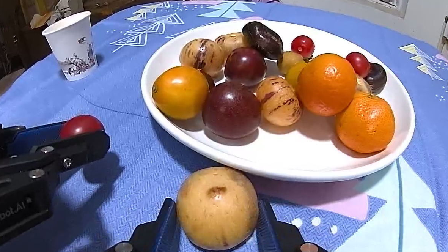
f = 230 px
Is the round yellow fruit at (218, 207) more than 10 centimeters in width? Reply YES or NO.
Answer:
NO
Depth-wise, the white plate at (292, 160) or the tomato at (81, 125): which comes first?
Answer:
the tomato
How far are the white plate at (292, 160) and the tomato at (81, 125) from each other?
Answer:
14.3 centimeters
